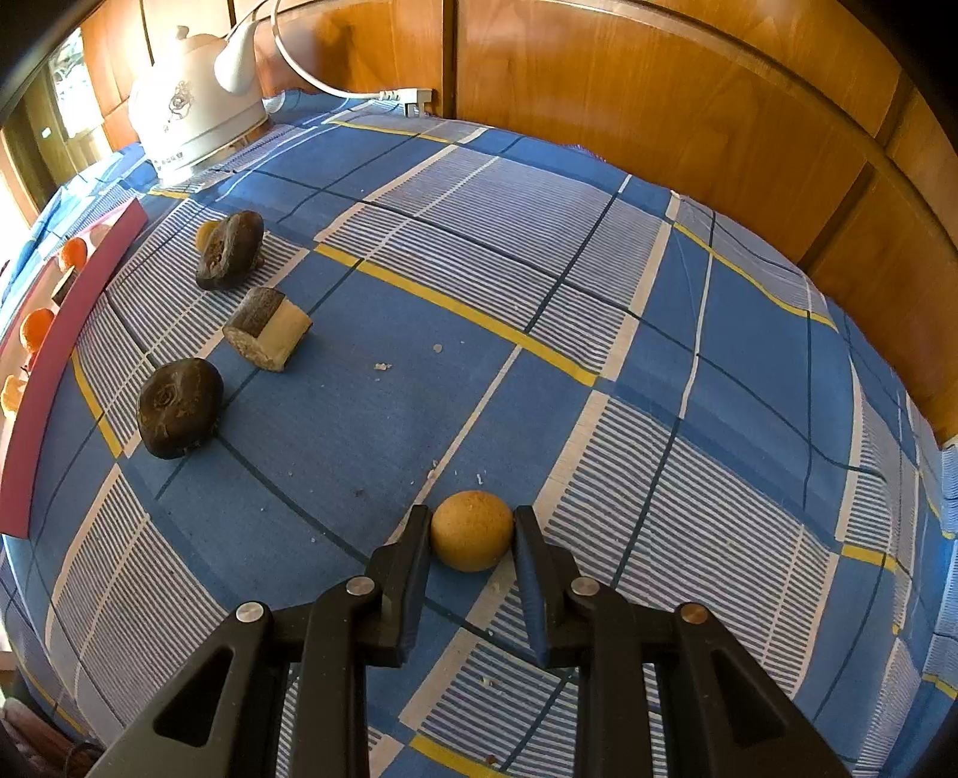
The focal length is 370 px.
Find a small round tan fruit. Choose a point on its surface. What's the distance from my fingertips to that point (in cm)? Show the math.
Where the fingertips would meet: pixel (474, 519), depth: about 12.9 cm
Small round tan fruit: pixel (472, 530), depth: about 10.6 cm
Forward = object depth - fingertip depth = 10.6 - 12.9 = -2.3 cm
Right of the fingertips: about -0.1 cm
Down from the fingertips: about -0.3 cm
Total distance = sqrt(forward^2 + right^2 + down^2) = sqrt((-2.3)^2 + (-0.1)^2 + (-0.3)^2) = 2.3 cm
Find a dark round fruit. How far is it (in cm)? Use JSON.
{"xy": [180, 407], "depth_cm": 11.1}
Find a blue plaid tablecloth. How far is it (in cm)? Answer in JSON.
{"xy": [599, 312], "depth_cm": 16.4}
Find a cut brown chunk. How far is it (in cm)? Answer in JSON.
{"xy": [267, 328], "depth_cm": 12.2}
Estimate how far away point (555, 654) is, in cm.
6.5
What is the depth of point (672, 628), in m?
0.065
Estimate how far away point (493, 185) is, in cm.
20.6
